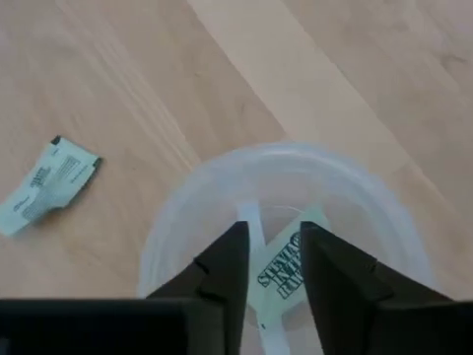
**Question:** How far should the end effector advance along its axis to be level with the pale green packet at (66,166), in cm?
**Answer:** 7.8 cm.

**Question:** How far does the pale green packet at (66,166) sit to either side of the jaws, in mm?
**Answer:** Approximately 112 mm left.

